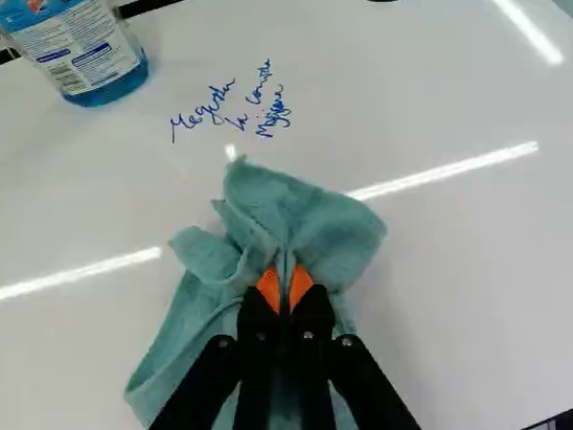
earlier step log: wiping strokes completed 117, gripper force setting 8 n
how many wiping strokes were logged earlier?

117 strokes

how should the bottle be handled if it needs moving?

keep it upright and grip it gently

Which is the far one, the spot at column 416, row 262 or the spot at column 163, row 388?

the spot at column 416, row 262

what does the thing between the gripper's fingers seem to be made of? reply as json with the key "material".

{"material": "fabric"}

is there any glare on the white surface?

yes, bright streaks of reflected light

